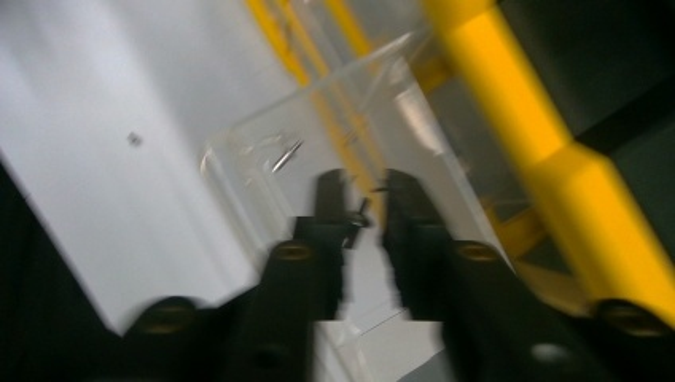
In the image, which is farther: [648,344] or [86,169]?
[86,169]

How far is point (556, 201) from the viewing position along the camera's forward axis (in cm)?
11.1

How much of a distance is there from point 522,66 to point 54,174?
45.8 centimetres

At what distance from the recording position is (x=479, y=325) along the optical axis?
57 mm

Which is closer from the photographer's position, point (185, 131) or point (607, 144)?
point (607, 144)

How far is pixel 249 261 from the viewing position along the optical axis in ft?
1.316

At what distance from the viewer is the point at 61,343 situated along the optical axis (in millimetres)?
419

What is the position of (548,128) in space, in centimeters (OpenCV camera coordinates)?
(7.1, -2.1, 11.5)

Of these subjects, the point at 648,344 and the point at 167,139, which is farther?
the point at 167,139

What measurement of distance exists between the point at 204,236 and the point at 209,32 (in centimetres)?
23.8

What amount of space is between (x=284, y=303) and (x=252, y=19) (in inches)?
16.70

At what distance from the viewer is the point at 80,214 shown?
381 millimetres

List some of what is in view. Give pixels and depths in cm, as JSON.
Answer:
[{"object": "screw", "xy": [134, 139], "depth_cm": 39.0}, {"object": "pulled-out drawer", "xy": [319, 159], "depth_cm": 41.3}]

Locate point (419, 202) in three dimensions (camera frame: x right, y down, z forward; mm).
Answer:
(22, 3, 92)

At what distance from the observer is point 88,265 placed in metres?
0.380

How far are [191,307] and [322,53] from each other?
260 millimetres

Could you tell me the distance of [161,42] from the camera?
39.6cm

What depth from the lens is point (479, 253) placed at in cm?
7.4
